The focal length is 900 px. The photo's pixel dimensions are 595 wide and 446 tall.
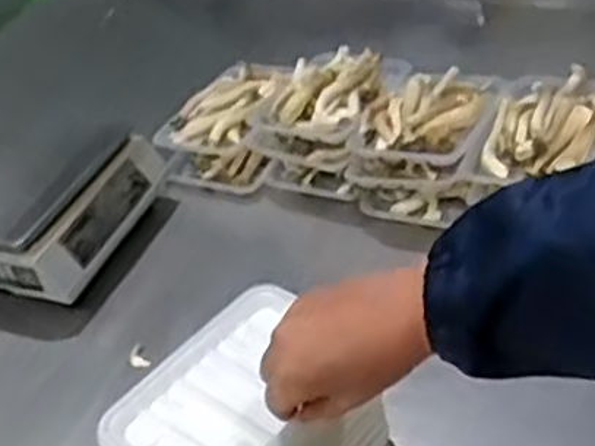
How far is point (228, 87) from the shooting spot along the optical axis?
1.00 metres

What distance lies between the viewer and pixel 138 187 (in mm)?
901

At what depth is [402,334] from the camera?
480mm

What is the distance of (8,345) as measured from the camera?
2.703 feet

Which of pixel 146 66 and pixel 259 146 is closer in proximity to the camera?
pixel 259 146

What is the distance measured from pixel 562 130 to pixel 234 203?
343 millimetres

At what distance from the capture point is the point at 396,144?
0.80 metres

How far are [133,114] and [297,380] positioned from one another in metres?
1.08

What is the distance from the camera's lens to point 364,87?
891 mm

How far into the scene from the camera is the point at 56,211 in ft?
2.70

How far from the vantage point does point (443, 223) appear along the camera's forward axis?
2.749 feet

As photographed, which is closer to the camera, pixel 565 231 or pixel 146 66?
pixel 565 231

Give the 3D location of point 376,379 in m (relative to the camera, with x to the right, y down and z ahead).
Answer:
(0.044, 0.086, 0.489)

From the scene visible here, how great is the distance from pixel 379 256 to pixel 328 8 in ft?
2.00

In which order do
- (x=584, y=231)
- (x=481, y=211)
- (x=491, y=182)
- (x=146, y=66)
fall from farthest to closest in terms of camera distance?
1. (x=146, y=66)
2. (x=491, y=182)
3. (x=481, y=211)
4. (x=584, y=231)

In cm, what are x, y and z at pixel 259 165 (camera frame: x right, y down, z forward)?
(-3.7, -5.8, 95.0)

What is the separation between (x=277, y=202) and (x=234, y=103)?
0.12 m

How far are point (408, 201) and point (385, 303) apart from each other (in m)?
0.37

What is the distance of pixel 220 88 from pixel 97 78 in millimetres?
512

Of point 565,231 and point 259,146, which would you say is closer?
point 565,231

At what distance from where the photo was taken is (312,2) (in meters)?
1.35

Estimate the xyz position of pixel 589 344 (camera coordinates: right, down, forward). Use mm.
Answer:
(140, 58, 413)

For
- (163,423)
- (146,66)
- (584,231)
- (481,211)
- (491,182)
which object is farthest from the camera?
(146,66)
